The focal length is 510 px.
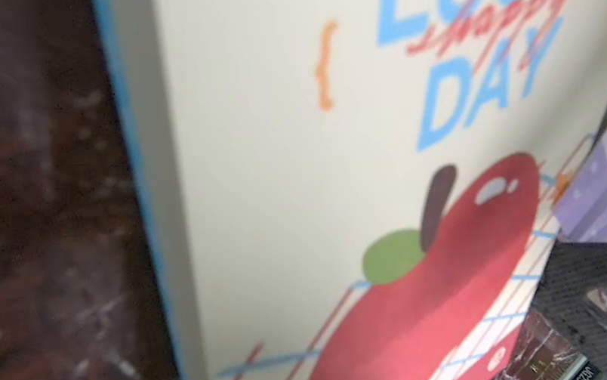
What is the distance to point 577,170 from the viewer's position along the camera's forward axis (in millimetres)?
109

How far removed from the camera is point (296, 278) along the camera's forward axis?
0.201 feet

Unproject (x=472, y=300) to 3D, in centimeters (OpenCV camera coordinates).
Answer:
(3.5, 2.1, 10.5)

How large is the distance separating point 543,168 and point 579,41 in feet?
0.077

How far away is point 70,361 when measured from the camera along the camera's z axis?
0.065m

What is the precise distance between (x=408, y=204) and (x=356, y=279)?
0.47 inches

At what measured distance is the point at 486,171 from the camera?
0.080 m

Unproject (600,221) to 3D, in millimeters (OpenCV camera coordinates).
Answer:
(82, 8, 141)

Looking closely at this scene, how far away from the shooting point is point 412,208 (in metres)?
0.071

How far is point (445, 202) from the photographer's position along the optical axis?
76 mm

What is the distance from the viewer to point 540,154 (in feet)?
0.299

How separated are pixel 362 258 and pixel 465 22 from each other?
0.100 feet

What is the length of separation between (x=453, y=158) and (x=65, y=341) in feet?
0.183

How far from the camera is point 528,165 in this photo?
0.293 feet

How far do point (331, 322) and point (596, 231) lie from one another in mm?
106

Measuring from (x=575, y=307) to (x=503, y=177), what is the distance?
6.8 cm

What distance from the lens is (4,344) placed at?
58mm

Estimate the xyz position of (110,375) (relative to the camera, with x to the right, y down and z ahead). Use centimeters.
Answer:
(-2.7, 2.4, 7.0)
